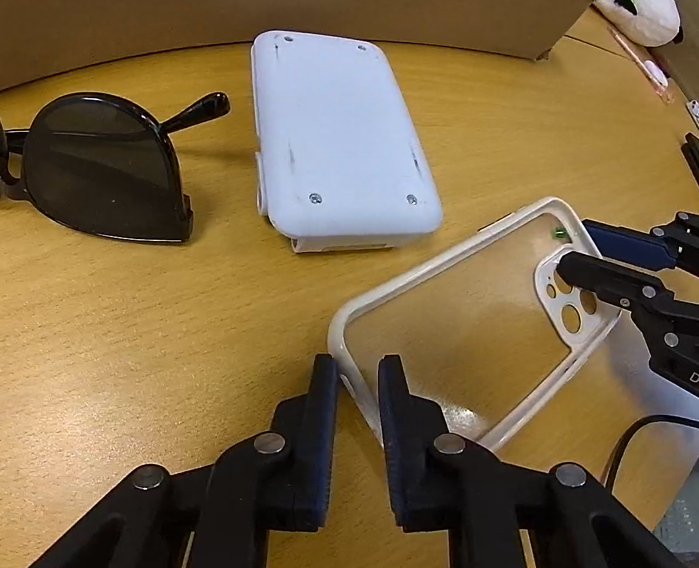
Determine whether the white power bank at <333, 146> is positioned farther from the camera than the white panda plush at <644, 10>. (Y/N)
N.
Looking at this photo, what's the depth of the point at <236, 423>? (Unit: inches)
Roughly 4.7 inches.
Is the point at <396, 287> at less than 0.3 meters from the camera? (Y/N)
Y.
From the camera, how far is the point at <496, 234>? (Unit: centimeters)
Roughly 17.0 centimeters.
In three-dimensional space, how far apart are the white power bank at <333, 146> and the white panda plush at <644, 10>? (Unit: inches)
Roughly 27.1 inches.
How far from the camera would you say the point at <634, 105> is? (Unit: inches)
Roughly 13.0 inches.
